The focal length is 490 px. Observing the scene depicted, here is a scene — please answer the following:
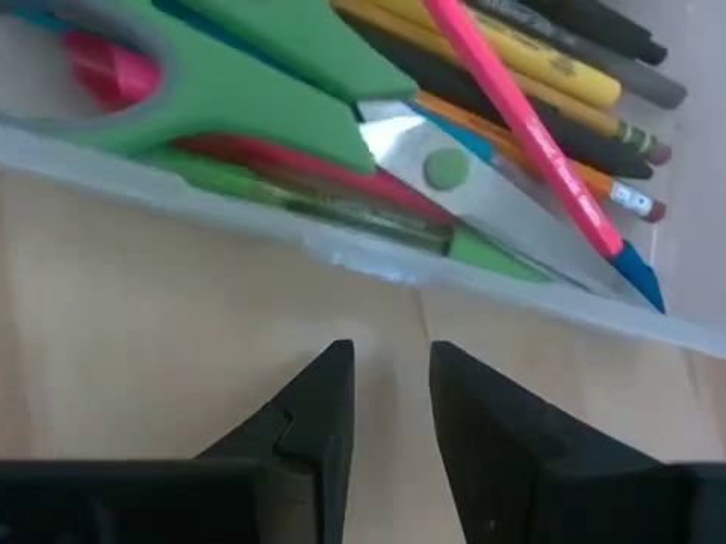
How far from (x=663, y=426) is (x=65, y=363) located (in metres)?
0.163

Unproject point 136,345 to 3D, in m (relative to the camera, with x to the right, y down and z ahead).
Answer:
(-0.052, 0.017, 0.111)

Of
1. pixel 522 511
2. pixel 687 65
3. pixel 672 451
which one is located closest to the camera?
pixel 522 511

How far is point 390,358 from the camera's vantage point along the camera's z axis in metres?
0.128

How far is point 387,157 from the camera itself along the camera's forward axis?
97 millimetres

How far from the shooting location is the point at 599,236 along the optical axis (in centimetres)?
11.5

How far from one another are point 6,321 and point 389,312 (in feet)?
0.293

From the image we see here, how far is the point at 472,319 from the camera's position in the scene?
137 millimetres

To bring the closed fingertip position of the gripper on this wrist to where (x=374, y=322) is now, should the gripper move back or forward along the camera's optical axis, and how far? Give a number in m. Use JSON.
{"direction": "forward", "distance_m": 0.019}

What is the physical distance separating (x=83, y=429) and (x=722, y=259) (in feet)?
0.643

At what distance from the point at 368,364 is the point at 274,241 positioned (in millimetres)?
40

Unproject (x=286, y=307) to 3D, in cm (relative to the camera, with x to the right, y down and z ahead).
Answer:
(-1.9, 0.9, 12.3)

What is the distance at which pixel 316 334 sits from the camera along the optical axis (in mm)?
124

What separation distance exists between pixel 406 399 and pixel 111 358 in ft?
0.236

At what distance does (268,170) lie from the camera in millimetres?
96

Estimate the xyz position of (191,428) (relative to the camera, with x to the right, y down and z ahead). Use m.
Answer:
(-0.040, 0.036, 0.111)

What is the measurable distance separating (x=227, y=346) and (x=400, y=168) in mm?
59

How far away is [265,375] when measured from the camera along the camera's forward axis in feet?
0.387

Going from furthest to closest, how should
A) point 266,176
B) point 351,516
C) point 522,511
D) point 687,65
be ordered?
point 687,65, point 351,516, point 266,176, point 522,511

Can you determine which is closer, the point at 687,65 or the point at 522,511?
the point at 522,511

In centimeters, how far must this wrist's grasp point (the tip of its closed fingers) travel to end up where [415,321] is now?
2.4

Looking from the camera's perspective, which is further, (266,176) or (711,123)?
(711,123)

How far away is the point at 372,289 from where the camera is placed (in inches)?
5.12

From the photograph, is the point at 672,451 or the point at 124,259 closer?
the point at 124,259

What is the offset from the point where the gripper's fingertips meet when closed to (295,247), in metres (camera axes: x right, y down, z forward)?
(-0.024, -0.026, 0.017)

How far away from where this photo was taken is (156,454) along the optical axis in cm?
10.8

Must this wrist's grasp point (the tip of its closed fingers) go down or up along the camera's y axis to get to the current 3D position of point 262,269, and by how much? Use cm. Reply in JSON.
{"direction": "up", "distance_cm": 2.0}
